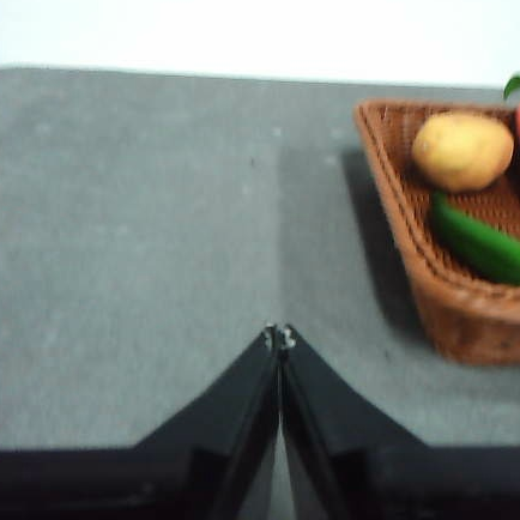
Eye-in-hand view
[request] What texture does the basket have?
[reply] A woven texture
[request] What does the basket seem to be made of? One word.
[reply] Wicker
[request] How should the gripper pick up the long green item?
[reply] Grasp it gently across its narrow middle so it isn't crushed.
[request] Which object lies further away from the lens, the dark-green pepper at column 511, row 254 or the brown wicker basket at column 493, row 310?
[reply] The dark-green pepper.
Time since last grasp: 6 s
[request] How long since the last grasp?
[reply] 6 seconds
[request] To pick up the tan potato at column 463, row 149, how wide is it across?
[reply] ~79 mm.
